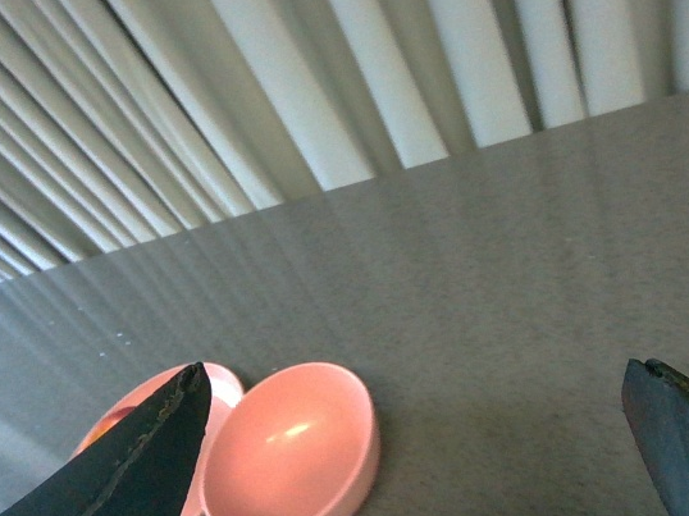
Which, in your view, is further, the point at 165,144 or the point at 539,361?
the point at 165,144

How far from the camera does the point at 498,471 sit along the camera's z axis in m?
0.331

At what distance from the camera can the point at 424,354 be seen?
434 mm

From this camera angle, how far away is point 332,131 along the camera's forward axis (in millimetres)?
680

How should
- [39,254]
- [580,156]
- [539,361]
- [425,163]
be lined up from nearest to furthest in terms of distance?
1. [539,361]
2. [580,156]
3. [425,163]
4. [39,254]

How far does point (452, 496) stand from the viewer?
33.2cm

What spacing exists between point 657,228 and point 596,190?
3.27 inches

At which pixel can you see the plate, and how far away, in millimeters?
(220, 391), 495 millimeters

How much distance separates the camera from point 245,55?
0.635 metres

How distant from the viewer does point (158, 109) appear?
0.690 meters

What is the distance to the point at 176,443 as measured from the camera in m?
0.086

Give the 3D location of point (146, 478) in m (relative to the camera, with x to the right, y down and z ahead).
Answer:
(-0.030, 0.033, 0.077)

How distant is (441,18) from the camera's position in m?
0.565

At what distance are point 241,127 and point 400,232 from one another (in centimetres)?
30.1

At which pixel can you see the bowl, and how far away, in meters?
(288, 452), 0.407 meters

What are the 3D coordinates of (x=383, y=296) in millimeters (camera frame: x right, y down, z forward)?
(40, 39, 514)

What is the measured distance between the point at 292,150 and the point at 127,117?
9.19 inches

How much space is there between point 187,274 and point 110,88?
0.269 meters
